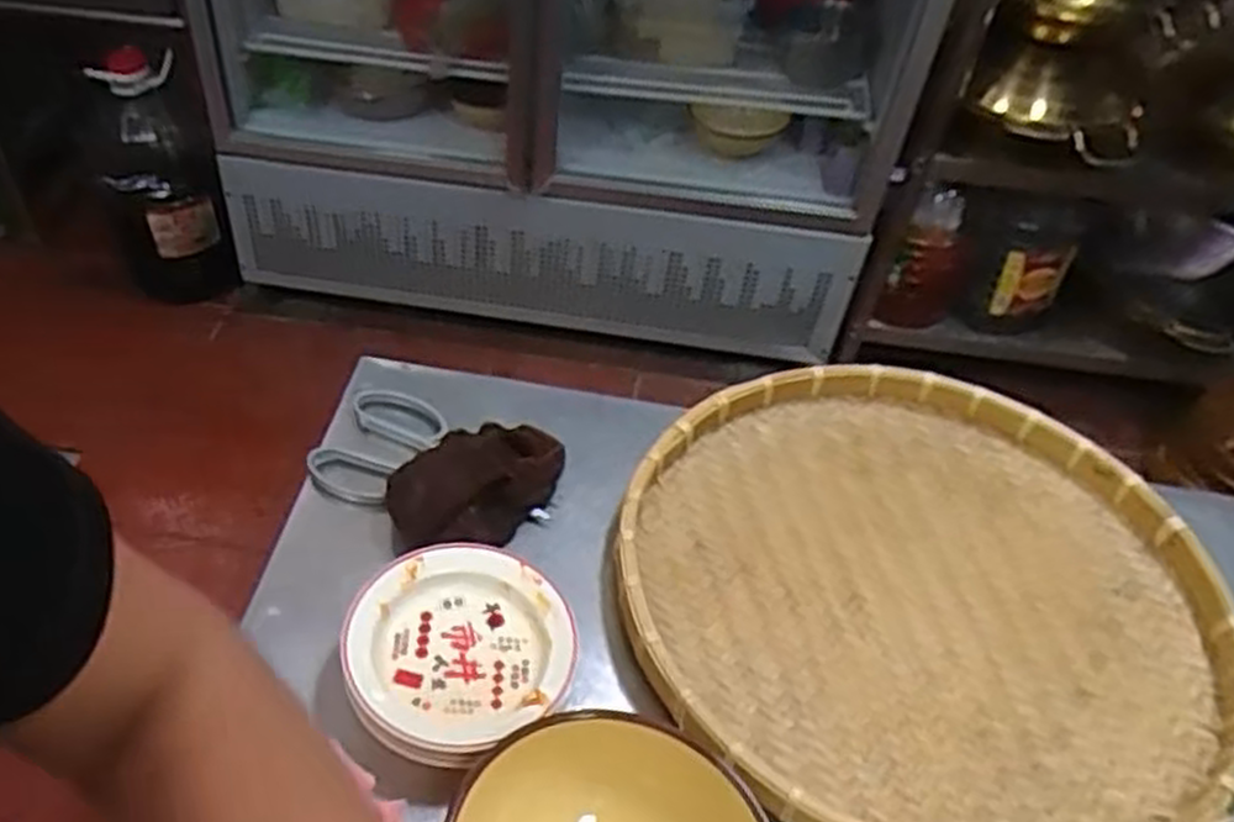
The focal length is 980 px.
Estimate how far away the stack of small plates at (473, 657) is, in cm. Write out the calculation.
Edges: (339, 657), (578, 657)
Physical size ~ 16.7 cm
Size in the image = 578 - 339 = 239 px
Depth = focal length * physical size / size in the image = 980 * 16.7 / 239 = 68.5 cm
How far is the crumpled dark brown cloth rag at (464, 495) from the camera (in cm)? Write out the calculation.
Edges: (385, 488), (556, 488)
Physical size ~ 13.6 cm
Size in the image = 556 - 385 = 171 px
Depth = focal length * physical size / size in the image = 980 * 13.6 / 171 = 77.9 cm
